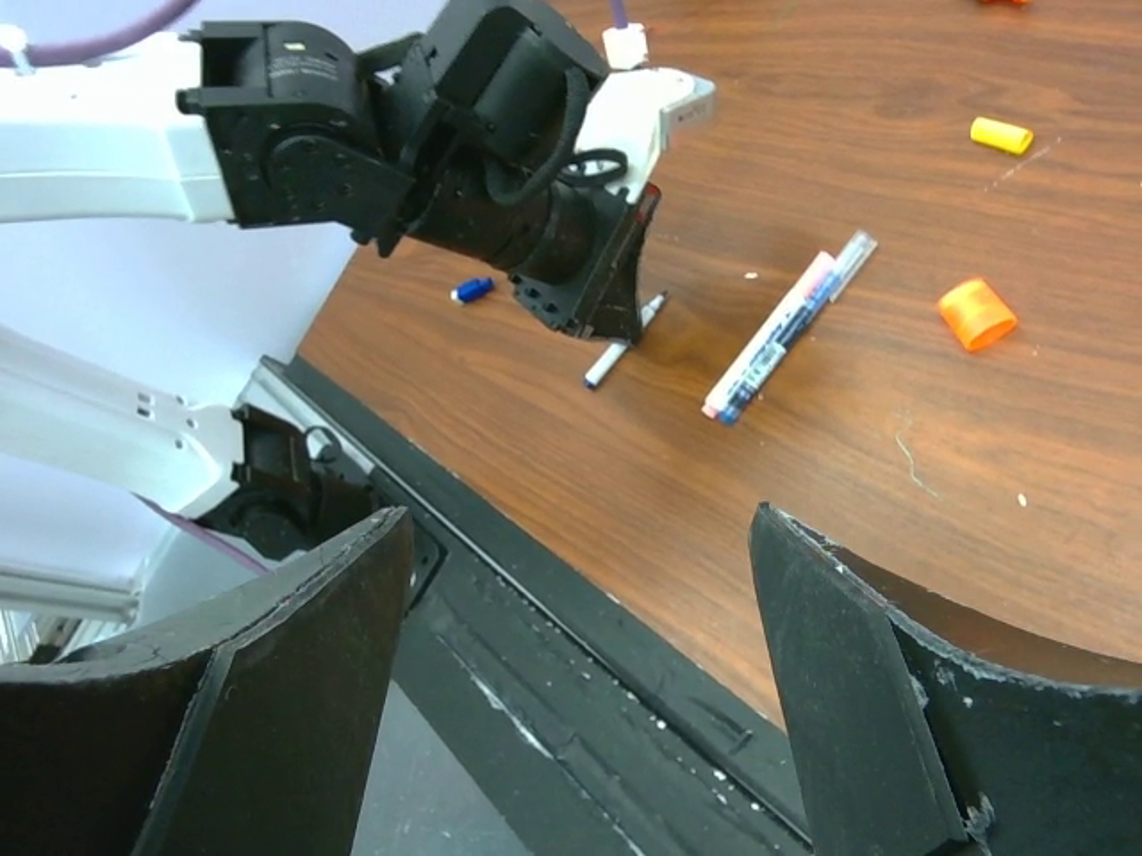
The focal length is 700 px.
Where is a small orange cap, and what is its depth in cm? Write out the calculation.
Position in the image: (973, 311)
Endpoints: (957, 285), (995, 340)
Size in pixels = sqrt((995 - 957)**2 + (340 - 285)**2) = 67 px
Physical size ~ 3.5 cm
Distance from the camera = focal length * physical size / size in pixels = 700 * 3.5 / 67 = 36.6 cm
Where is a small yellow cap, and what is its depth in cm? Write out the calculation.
Position in the image: (989, 132)
Endpoints: (971, 126), (1030, 144)
Size in pixels = sqrt((1030 - 971)**2 + (144 - 126)**2) = 62 px
Physical size ~ 3.4 cm
Distance from the camera = focal length * physical size / size in pixels = 700 * 3.4 / 62 = 38.4 cm
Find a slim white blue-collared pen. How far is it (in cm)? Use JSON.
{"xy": [604, 364], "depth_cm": 49.8}
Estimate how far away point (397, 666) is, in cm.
51.4
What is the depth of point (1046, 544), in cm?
32.6
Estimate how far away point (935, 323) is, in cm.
38.8
